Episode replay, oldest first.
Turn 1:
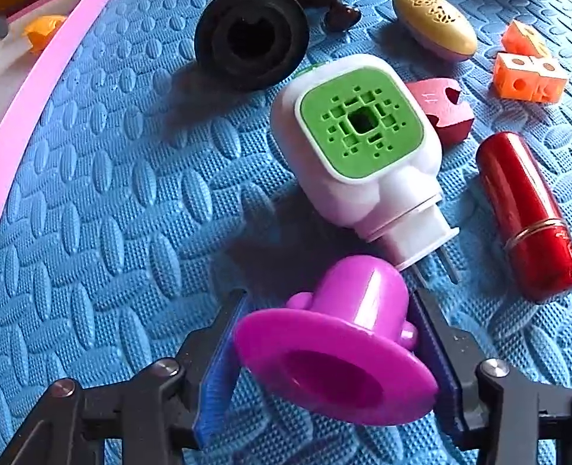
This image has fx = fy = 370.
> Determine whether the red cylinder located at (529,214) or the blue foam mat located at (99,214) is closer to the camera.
the red cylinder
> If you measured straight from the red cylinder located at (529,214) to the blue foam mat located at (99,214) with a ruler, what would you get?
about 186 millimeters
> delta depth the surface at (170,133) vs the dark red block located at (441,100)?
about 32 millimeters
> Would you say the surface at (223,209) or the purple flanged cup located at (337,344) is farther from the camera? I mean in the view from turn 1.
the surface at (223,209)
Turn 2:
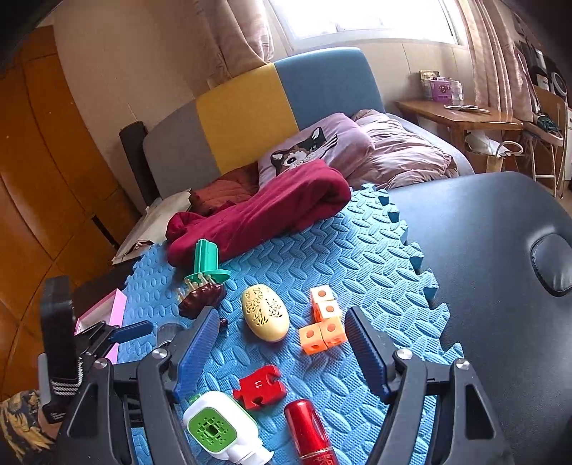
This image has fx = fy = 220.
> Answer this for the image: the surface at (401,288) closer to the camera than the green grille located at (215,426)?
no
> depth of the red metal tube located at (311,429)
about 119 millimeters
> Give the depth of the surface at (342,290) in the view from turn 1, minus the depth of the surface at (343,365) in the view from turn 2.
-74 millimeters
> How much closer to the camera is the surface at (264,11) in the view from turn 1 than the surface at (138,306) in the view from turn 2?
182 millimeters
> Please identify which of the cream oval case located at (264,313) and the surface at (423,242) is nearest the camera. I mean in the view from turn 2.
the cream oval case located at (264,313)
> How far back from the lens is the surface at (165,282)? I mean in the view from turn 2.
about 357 millimeters
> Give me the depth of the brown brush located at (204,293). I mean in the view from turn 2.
about 223 millimeters
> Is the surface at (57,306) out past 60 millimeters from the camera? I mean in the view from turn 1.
yes
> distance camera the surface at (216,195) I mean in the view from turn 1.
about 157 millimeters
